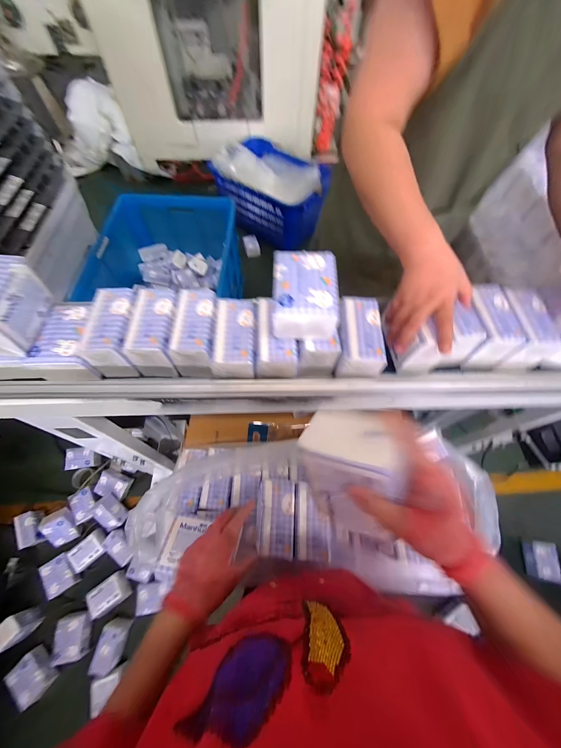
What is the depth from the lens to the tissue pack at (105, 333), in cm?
45.4
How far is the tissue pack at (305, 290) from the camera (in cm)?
40.7
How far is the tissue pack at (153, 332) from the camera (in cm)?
46.1
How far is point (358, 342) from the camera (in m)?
0.42
